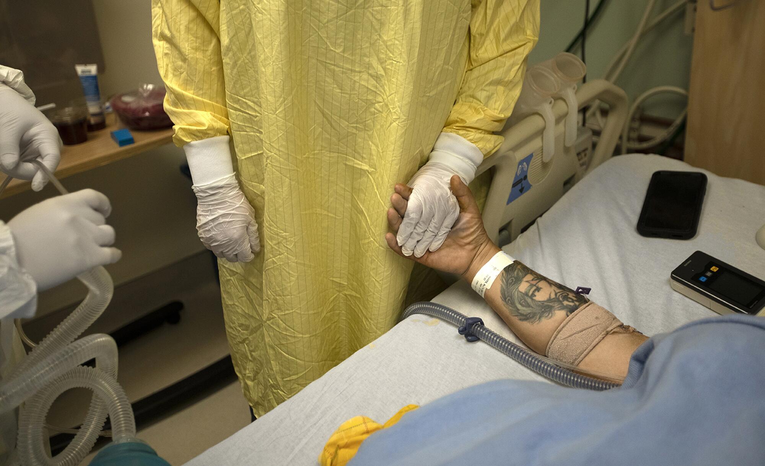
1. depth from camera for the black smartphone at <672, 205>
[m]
1.48
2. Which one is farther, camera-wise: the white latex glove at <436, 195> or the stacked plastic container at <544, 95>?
stacked plastic container
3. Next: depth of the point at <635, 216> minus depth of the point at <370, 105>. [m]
0.26
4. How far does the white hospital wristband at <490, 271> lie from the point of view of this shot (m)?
1.26
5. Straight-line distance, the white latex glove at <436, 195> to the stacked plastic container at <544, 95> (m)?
0.36
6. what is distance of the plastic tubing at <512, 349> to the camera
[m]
1.18
